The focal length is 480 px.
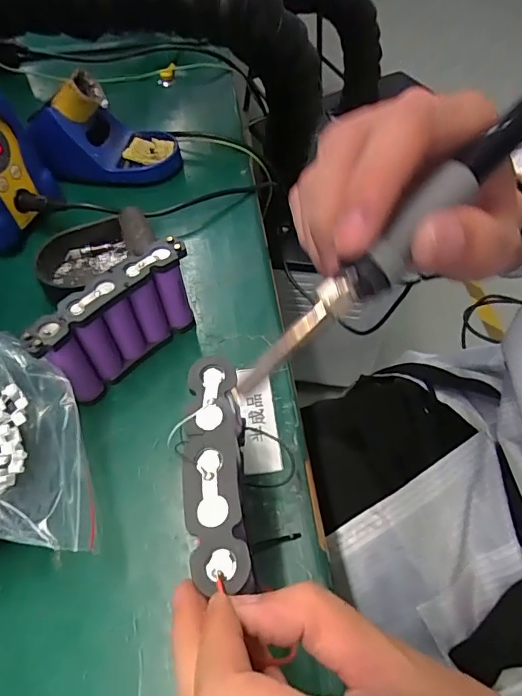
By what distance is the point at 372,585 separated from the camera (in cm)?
39.3

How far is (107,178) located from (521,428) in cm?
45.0

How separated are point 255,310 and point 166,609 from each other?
0.22 m

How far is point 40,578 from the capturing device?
27.6 centimetres

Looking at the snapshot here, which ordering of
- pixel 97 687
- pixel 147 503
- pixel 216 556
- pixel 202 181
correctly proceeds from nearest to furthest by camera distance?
pixel 216 556 < pixel 97 687 < pixel 147 503 < pixel 202 181

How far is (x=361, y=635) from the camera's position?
0.526 ft

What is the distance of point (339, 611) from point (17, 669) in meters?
0.19

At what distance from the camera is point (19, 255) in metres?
0.45

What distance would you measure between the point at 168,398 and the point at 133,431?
0.111 ft

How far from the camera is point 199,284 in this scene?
1.343 feet

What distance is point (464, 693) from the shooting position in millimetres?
147

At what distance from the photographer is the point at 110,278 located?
12.37 inches

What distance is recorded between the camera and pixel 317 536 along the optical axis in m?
0.28

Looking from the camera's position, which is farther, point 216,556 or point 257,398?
point 257,398

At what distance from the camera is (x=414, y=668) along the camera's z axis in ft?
0.50

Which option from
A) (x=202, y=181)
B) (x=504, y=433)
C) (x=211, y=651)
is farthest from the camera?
(x=202, y=181)

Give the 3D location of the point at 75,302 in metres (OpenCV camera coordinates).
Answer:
(-0.118, -0.029, 0.303)

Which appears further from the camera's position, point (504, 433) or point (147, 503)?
point (504, 433)

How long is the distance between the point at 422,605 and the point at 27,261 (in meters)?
0.46

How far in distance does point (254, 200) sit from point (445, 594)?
39.3cm

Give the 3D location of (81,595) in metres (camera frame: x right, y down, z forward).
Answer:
(-0.102, 0.141, 0.270)

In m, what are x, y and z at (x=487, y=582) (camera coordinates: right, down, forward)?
(0.183, 0.189, 0.384)

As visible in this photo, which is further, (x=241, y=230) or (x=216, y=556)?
(x=241, y=230)
